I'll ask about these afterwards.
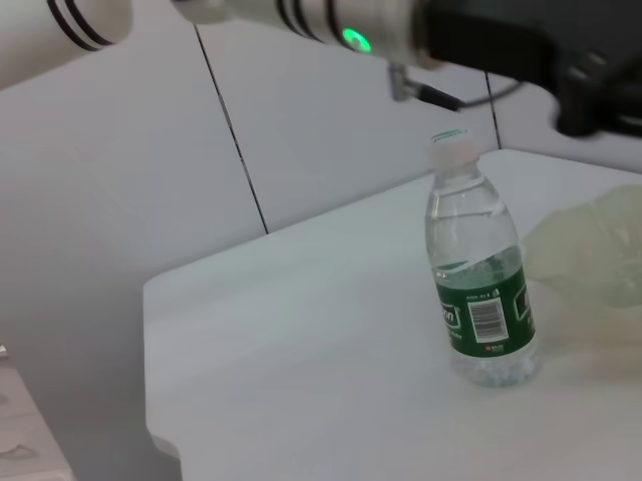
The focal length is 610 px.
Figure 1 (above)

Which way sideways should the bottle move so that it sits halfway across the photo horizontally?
left
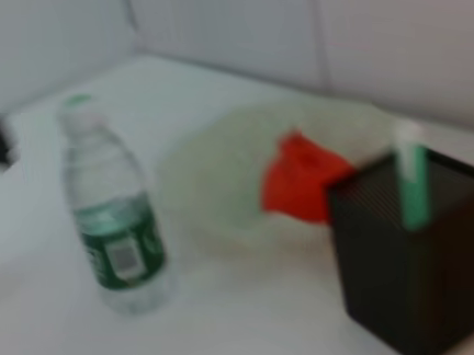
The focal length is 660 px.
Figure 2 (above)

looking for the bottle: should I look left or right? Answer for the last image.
left
